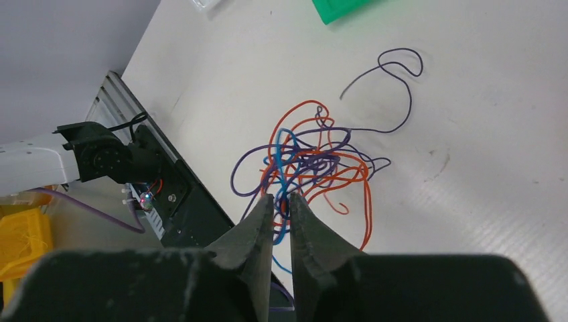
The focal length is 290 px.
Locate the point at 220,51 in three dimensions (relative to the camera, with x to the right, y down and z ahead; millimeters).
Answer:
(-105, -184, 476)

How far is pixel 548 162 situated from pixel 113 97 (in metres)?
0.745

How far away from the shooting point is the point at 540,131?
0.820ft

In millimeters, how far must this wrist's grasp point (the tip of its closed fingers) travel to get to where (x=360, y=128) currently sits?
214

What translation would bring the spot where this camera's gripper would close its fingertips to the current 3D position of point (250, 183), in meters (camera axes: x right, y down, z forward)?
(-0.046, 0.010, 0.260)

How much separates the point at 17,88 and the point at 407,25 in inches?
29.15

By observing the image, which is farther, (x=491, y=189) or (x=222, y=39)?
(x=222, y=39)

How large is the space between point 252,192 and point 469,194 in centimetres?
25.7

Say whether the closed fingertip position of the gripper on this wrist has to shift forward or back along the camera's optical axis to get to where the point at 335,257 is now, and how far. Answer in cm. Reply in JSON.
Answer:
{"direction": "back", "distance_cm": 7.9}

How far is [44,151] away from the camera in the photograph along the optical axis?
37.8cm

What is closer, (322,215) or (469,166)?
(469,166)

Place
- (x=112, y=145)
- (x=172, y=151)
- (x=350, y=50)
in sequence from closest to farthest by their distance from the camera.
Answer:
(x=350, y=50)
(x=112, y=145)
(x=172, y=151)

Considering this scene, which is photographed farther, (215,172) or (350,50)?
(215,172)

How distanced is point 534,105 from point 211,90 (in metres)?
0.414

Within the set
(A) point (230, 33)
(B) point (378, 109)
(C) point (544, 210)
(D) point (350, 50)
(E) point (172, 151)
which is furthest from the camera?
(E) point (172, 151)

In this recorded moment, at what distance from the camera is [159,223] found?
507 millimetres

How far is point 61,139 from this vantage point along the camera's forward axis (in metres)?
0.411

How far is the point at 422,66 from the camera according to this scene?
1.008ft

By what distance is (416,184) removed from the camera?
29.7 centimetres

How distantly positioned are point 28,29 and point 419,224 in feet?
2.424

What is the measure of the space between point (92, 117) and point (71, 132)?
0.964 feet

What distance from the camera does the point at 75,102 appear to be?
0.675 meters

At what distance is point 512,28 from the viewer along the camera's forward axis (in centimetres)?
27.0

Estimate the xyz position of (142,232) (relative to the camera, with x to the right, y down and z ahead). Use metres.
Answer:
(-0.260, 0.126, 0.525)

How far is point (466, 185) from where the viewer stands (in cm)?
27.4

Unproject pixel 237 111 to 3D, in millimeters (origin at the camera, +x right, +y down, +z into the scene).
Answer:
(-72, -79, 441)

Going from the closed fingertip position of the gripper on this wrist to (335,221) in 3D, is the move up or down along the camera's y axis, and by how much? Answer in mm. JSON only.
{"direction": "down", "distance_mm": 50}
